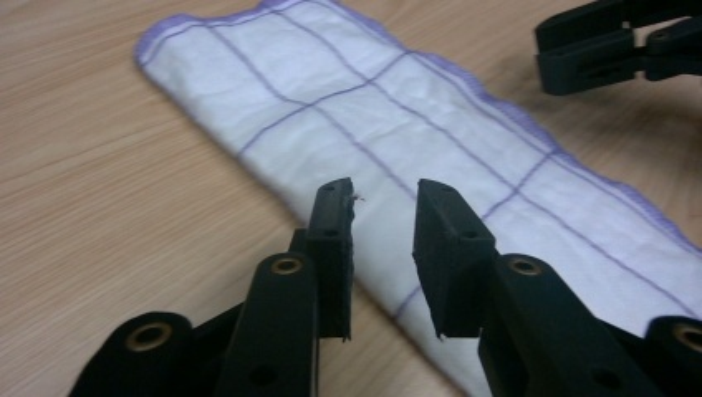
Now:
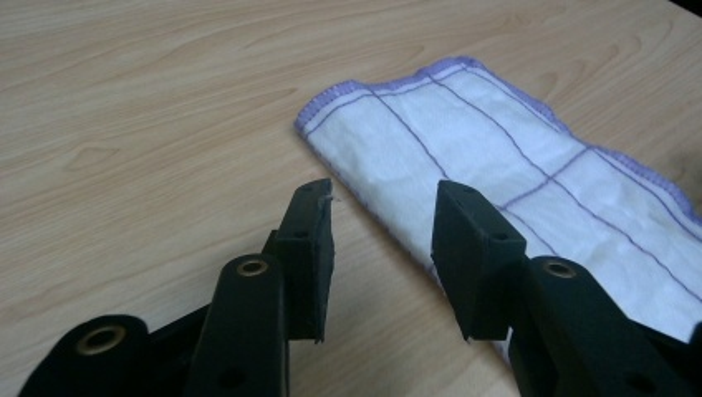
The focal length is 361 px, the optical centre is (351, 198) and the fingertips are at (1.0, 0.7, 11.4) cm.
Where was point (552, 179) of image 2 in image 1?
[370, 81]
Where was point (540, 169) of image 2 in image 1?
[362, 75]
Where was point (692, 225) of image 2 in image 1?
[485, 105]
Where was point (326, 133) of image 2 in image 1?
[159, 61]
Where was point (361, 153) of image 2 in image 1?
[186, 73]
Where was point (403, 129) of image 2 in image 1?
[229, 52]
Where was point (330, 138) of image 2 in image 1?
[162, 66]
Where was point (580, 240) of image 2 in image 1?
[377, 123]
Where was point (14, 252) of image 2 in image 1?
out of view
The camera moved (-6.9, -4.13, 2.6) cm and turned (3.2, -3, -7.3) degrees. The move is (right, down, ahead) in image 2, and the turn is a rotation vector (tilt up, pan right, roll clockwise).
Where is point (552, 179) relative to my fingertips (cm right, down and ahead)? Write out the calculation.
In image 1: (370, 81)
Lens distortion: small
Without the rotation = (370, 81) rotated by (-3.2, 3, 7.3) degrees = (402, 107)
Disparity in x = 402 − 552 = -150 px
Pixels from centre = 402 − 351 = 51 px
Depth = (focal length × move right − pixels from centre × move ahead) / disparity = (361 × (-6.9) − 51 × 2.6) / (-150) = (-2490.9 − 132.6) / (-150) = -2623.5 / (-150) = 17.5 cm
Right of the camera = (x − centre x) × depth / focal length = (552 − 351) × 17.5 / 361 = 9.7 cm
Down from the camera = (y − centre y) × depth / focal length = (179 − 198) × 17.5 / 361 = -0.9 cm
Offset = (right, down, depth) − fingertips = (9.7, -0.9, 17.5) − (1.0, 0.7, 11.4) = (8.7, -1.6, 6.1) cm
Between the fingers? no
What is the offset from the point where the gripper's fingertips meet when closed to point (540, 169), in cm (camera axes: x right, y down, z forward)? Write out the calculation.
In image 1: (362, 75)
Lens distortion: small
Without the rotation = (362, 75) rotated by (-3.2, 3, 7.3) degrees = (395, 100)
Disparity in x = 395 − 540 = -145 px
Pixels from centre = 395 − 351 = 44 px
Depth = (focal length × move right − pixels from centre × move ahead) / disparity = (361 × (-6.9) − 44 × 2.6) / (-145) = (-2490.9 − 114.4) / (-145) = -2605.3 / (-145) = 18.0 cm
Right of the camera = (x − centre x) × depth / focal length = (540 − 351) × 18.0 / 361 = 9.4 cm
Down from the camera = (y − centre y) × depth / focal length = (169 − 198) × 18.0 / 361 = -1.4 cm
Offset = (right, down, depth) − fingertips = (9.4, -1.4, 18.0) − (1.0, 0.7, 11.4) = (8.4, -2.1, 6.6) cm
Between the fingers? no
